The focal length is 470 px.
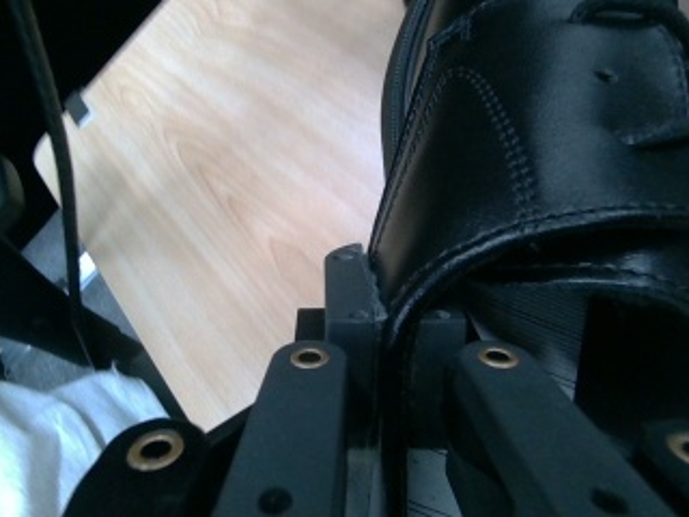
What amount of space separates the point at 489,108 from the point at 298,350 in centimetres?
5.9

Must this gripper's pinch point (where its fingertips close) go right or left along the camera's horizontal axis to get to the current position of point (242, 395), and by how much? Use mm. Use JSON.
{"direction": "left", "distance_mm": 76}

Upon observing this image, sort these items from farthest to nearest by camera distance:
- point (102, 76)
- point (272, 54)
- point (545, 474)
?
point (102, 76) → point (272, 54) → point (545, 474)

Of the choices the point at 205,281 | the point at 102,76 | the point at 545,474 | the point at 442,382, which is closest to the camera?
the point at 545,474

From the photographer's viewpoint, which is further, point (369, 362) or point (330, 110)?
point (330, 110)

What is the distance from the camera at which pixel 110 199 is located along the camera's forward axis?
42.7cm

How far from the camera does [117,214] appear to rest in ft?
1.368

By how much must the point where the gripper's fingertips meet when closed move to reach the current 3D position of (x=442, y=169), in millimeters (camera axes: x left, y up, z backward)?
(-13, 24, 18)

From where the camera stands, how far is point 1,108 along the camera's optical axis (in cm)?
96.7

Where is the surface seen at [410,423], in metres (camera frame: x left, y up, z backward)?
(-0.012, -0.030, -0.084)

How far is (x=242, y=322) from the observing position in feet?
1.084

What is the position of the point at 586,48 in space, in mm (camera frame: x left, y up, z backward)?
(-50, 43, -96)

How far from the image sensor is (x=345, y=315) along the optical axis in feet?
0.276

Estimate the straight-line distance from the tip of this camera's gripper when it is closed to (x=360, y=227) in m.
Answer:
0.209

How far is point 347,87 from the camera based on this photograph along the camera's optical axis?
14.31 inches

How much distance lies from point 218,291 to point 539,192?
29.8cm

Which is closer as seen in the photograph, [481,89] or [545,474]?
[545,474]

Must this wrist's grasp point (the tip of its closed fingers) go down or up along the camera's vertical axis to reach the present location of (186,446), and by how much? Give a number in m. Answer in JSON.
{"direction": "down", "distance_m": 0.017}

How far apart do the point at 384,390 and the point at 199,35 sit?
0.468m

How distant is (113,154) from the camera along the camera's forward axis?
17.58 inches

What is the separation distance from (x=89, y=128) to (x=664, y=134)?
0.516 metres

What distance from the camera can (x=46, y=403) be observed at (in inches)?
14.64

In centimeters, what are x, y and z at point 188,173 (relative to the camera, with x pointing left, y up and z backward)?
(13.4, 7.3, -39.8)

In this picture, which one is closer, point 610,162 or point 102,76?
point 610,162

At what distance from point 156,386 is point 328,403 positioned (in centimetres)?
35.5

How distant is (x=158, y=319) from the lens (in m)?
0.362
